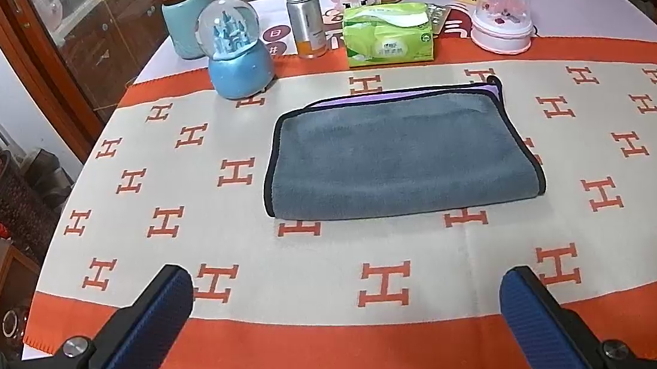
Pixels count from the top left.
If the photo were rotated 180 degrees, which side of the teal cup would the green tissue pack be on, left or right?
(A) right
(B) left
(B)
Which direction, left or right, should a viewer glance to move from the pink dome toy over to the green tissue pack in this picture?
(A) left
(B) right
(A)
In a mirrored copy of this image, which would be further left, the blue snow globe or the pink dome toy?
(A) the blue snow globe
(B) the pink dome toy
(B)
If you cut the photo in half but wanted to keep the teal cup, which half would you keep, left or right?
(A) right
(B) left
(B)
